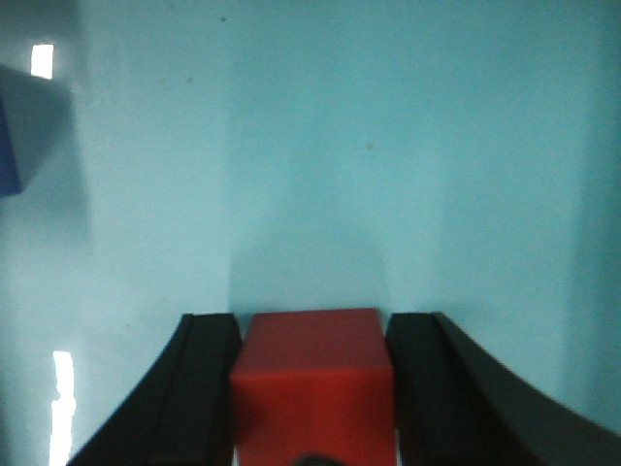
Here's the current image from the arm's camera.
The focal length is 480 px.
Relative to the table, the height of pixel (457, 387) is 5.3 cm.
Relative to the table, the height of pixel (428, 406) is 5.8 cm.
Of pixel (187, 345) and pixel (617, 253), pixel (617, 253) is lower.
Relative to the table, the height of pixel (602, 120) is 0.0 cm.
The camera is 13.9 cm above the table.
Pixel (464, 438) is 6.5 cm above the table.
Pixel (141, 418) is 6.3 cm above the table.
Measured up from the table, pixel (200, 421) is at 6.3 cm.
